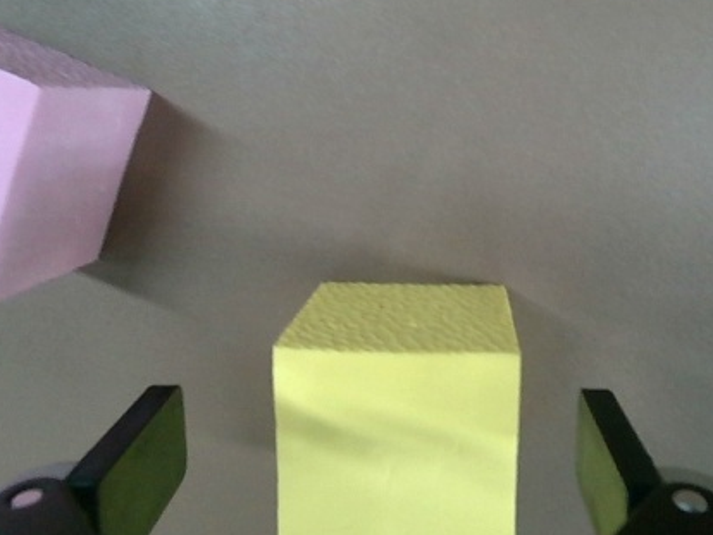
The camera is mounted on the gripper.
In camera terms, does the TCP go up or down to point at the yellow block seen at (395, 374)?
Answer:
up
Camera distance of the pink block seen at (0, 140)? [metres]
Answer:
0.162
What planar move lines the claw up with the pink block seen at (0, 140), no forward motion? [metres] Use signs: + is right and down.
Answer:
[-0.093, -0.070]
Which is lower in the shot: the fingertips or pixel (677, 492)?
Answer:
pixel (677, 492)
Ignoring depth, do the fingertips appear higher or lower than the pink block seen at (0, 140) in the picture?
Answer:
lower
